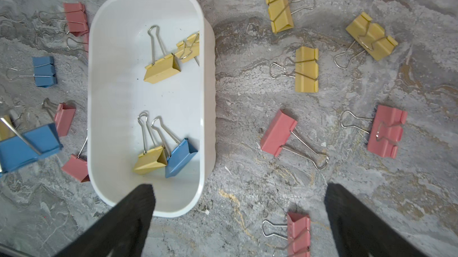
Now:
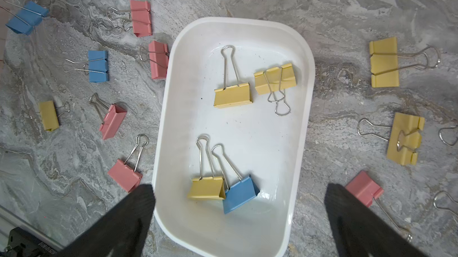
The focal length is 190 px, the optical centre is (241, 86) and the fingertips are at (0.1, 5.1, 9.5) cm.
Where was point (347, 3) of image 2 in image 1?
out of view
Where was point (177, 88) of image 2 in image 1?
[103, 70]
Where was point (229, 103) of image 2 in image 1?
[155, 74]
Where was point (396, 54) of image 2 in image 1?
out of view
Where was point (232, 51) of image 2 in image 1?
[157, 30]
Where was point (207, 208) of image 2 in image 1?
[152, 177]
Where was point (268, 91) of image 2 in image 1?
[191, 58]
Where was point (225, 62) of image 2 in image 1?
[152, 40]
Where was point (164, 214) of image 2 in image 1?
[107, 190]
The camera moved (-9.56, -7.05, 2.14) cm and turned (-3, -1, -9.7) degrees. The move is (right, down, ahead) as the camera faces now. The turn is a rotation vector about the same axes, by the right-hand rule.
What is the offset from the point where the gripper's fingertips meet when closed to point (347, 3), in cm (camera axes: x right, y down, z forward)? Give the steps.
In image 1: out of view, so can't triangulate
Estimated depth ~ 23.5 cm
Right of the camera ~ 13.2 cm
Down from the camera ~ -9.6 cm
Offset = (right, down, depth) - fingertips = (13.2, -9.6, 23.5) - (0.1, 5.1, 9.5) = (13.1, -14.7, 14.0) cm
Between the fingers? no
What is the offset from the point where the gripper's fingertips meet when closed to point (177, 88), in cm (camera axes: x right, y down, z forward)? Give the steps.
In image 1: (103, 70)
Lens distortion: small
With the camera's turn undone = (103, 70) rotated by (3, 1, 9.7) degrees = (112, 37)
Disparity in x = 112 - 177 = -65 px
Pixels from centre = 112 - 241 = -129 px
Depth = (focal length * move right - pixels from centre * move ahead) / disparity = (190 * (-9.56) - (-129) * 2.14) / (-65) = (-1816.4 - (-276.06)) / (-65) = -1540.34 / (-65) = 23.7 cm
Right of the camera = (x - centre x) * depth / focal length = (177 - 241) * 23.7 / 190 = -8.0 cm
Down from the camera = (y - centre y) * depth / focal length = (88 - 86) * 23.7 / 190 = 0.2 cm
Offset = (right, down, depth) - fingertips = (-8.0, 0.2, 23.7) - (0.1, 5.1, 9.5) = (-8.1, -4.9, 14.2) cm
Between the fingers? no
